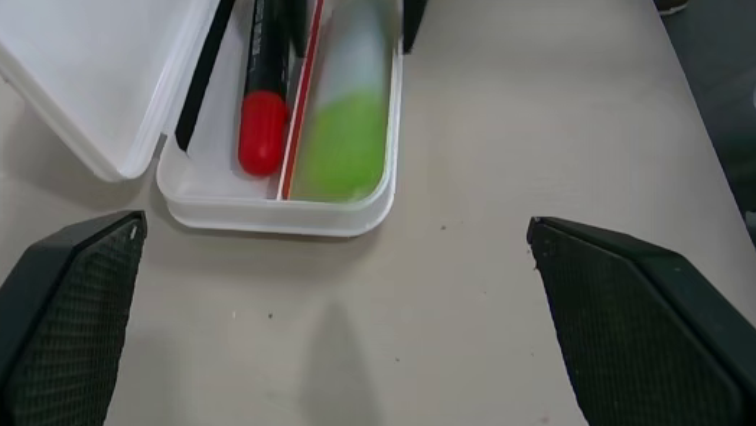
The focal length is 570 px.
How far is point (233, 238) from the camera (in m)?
0.207
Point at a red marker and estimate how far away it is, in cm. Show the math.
Location: (264, 110)
Edge pixels: (247, 71), (287, 75)
Apparent size = √((287 − 247)² + (75 − 71)²) = 40 px
Physical size ≈ 1.7 cm
Distance = focal length × physical size ÷ apparent size = 570 × 1.7 ÷ 40 = 24.2 cm
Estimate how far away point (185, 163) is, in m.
0.224
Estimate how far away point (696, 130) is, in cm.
19.9
